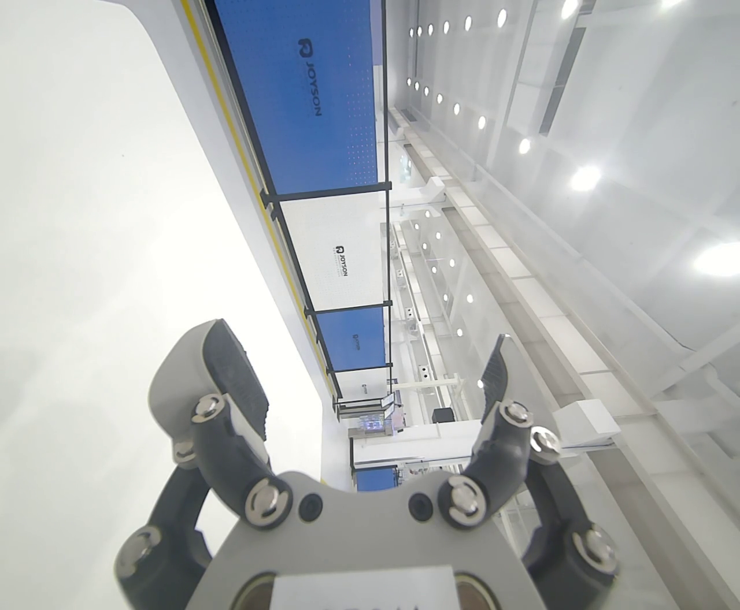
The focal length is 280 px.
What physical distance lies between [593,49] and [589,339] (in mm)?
3697

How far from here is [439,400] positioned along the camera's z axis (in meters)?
6.147

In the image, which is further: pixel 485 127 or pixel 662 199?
pixel 485 127

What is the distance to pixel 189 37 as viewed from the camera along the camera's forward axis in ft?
4.424

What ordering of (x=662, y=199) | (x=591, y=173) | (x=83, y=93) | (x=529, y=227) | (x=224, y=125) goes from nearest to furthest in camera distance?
(x=83, y=93) → (x=224, y=125) → (x=662, y=199) → (x=591, y=173) → (x=529, y=227)

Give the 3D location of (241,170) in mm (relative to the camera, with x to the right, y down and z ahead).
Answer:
(-916, -1105, 1882)

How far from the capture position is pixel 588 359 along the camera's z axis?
3775mm

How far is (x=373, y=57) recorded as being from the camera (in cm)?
167.6

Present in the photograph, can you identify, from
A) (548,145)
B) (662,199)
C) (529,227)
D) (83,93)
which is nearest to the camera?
(83,93)

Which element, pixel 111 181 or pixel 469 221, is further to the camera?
pixel 469 221

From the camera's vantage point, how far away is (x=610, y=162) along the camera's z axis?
10.074ft

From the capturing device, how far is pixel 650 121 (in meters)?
2.576

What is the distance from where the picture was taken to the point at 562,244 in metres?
3.956

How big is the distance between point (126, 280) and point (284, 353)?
1.366 feet

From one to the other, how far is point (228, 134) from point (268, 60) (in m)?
0.530

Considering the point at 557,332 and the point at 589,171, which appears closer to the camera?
the point at 589,171

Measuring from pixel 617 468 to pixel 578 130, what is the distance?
4477 millimetres

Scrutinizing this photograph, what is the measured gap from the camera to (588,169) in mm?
3368

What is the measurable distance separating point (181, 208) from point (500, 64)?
259.22 inches

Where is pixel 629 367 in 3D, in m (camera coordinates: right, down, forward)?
(3.429, 0.577, 3.355)

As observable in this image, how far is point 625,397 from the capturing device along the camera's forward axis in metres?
3.349

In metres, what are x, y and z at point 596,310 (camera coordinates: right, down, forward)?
(3.280, -0.177, 3.689)

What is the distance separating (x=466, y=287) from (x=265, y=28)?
5806mm
